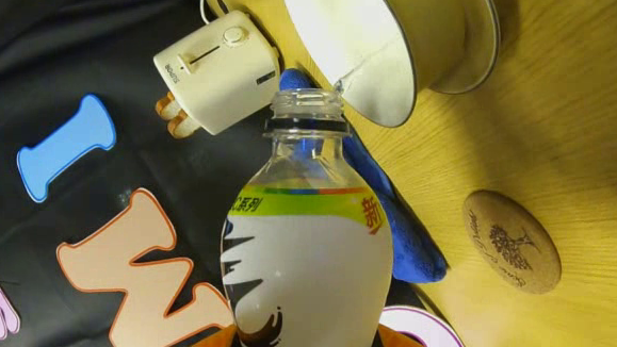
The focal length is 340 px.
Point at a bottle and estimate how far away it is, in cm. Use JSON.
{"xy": [308, 234], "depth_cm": 9.3}
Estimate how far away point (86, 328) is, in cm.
59.4
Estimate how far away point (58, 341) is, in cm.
58.5
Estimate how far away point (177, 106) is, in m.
0.473
